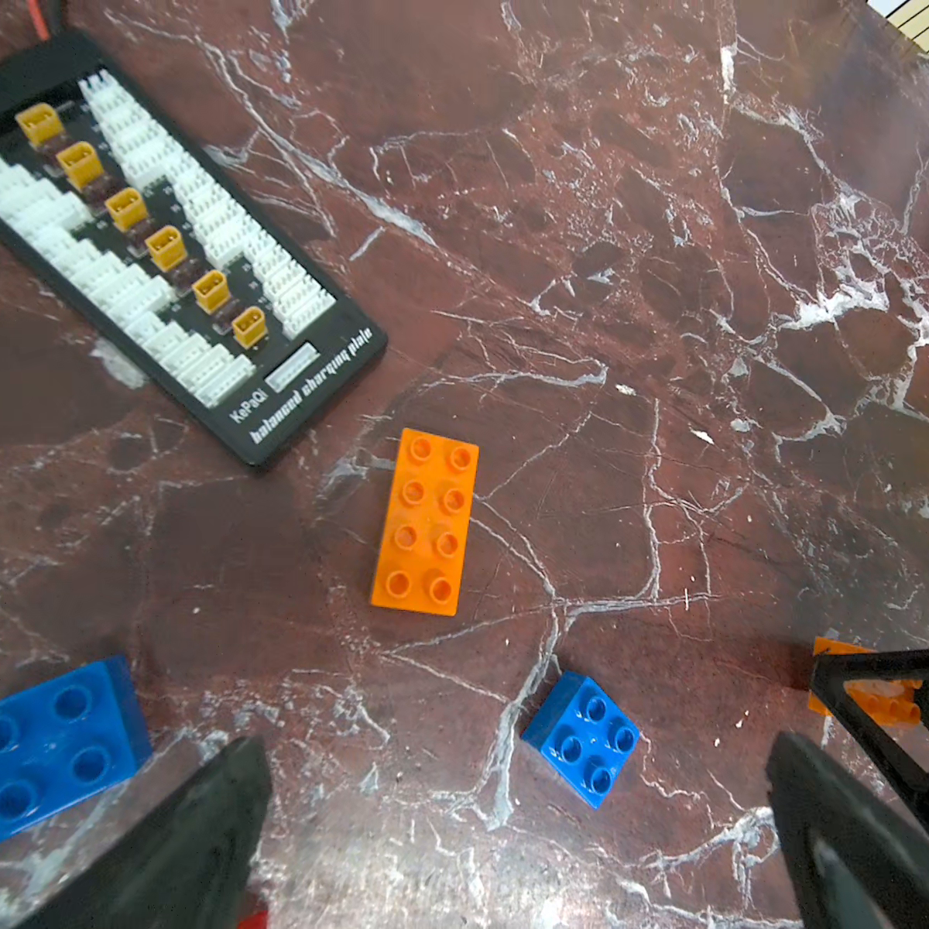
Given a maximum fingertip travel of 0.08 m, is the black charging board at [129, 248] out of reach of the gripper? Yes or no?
yes
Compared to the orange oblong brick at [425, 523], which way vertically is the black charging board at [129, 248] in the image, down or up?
up
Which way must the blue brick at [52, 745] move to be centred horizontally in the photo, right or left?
right
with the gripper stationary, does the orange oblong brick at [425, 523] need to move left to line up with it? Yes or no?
no
